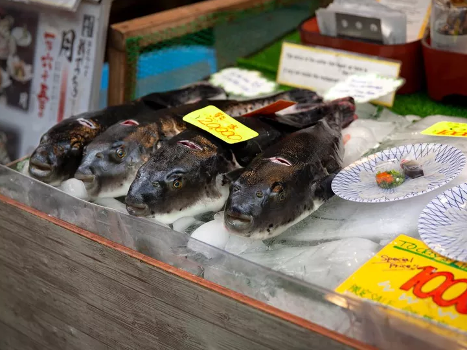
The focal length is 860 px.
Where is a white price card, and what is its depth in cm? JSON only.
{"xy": [330, 68], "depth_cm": 147.1}
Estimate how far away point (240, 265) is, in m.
0.97
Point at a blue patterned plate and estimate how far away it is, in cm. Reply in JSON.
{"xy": [423, 152], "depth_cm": 110.4}
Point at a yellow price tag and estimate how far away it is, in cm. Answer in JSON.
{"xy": [424, 282], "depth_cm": 92.5}
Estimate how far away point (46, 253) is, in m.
1.18
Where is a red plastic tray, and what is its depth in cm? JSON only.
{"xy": [373, 49], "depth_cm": 145.2}
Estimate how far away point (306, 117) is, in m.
1.22
